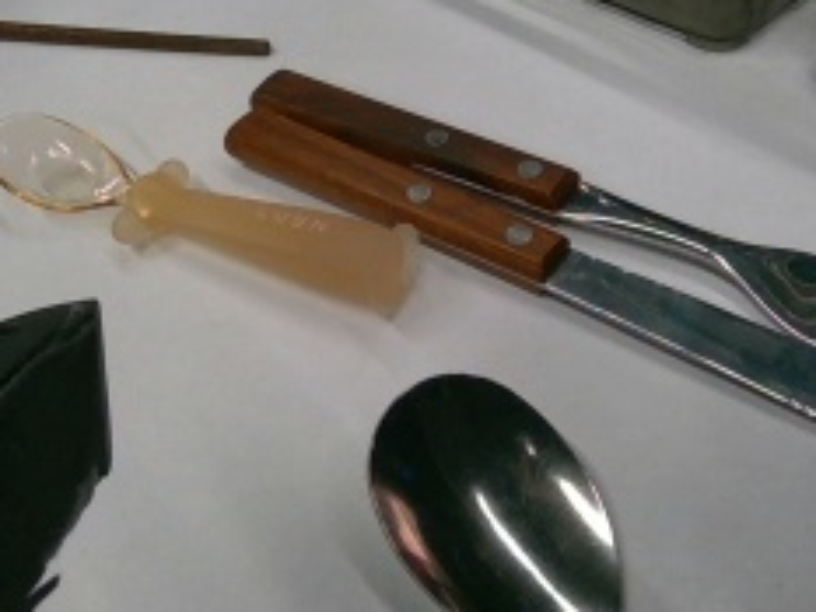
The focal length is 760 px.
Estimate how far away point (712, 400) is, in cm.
14.5
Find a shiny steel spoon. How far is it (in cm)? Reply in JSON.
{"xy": [499, 522], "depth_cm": 12.2}
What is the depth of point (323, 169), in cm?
19.2
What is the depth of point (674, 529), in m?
0.130
